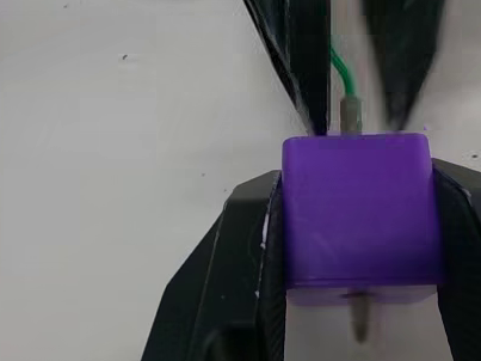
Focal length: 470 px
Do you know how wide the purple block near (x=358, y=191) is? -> around 2.7 cm
